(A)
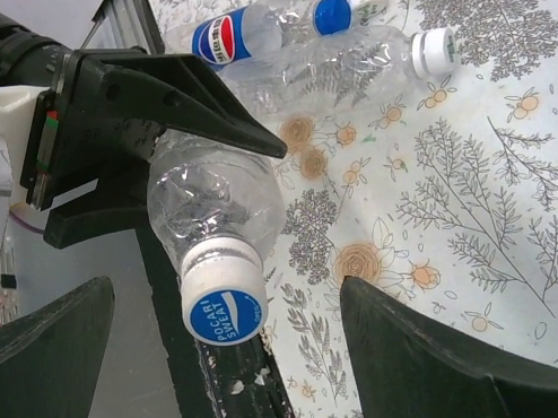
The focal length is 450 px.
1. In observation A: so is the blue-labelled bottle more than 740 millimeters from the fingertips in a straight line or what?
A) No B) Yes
A
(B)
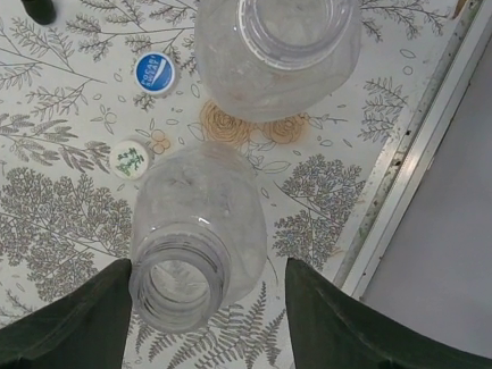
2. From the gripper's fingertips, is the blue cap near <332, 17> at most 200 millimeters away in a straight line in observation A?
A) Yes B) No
B
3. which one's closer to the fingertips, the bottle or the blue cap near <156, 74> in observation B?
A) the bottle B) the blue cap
A
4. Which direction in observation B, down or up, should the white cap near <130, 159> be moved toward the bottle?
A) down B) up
B
